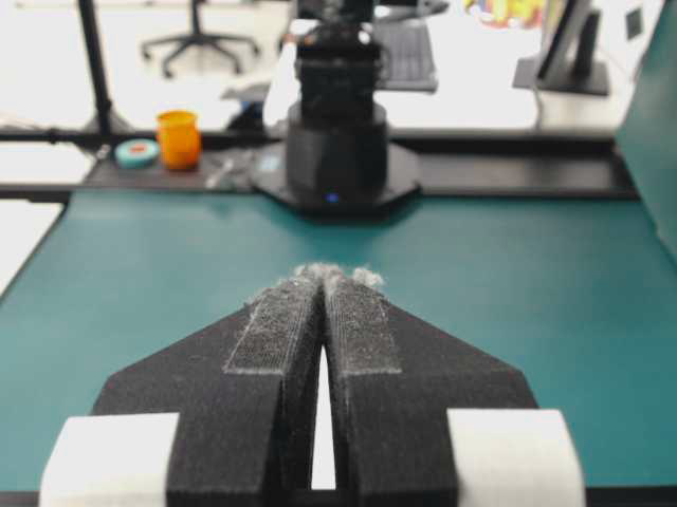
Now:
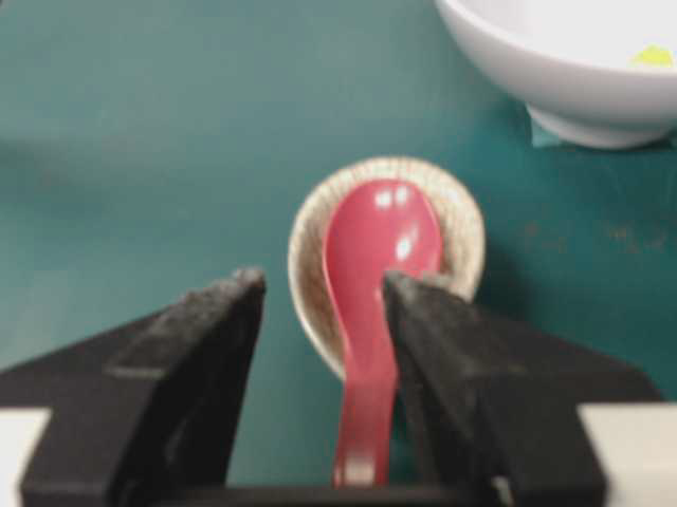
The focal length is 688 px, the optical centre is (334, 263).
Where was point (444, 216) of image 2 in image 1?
out of view
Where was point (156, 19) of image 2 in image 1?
[67, 397]
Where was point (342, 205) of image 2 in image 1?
out of view
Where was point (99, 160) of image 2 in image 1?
out of view
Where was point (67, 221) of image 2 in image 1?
out of view
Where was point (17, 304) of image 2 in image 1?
out of view
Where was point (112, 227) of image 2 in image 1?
out of view
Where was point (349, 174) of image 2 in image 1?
out of view
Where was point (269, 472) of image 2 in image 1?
out of view
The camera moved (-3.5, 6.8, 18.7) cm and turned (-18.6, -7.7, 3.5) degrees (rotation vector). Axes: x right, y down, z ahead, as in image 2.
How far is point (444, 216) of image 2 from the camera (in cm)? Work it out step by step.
Match in image 1: out of view, so can't triangulate
Depth by eye ≈ 23.5 cm
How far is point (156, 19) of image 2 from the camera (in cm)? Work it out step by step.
Match in image 1: (67, 397)
Lens distortion: small
Without the rotation = (67, 397) rotated by (18.6, 7.7, -3.5) degrees = (173, 183)
Disparity in y = 183 - 19 = 164 px
Pixels from centre = 183 - 263 = -80 px
Depth = (focal length * move down - pixels from centre * move ahead) / disparity = (688 * 6.8 - (-80) * 18.7) / 164 = (4678.4 - (-1496)) / 164 = 6174.4 / 164 = 37.6 cm
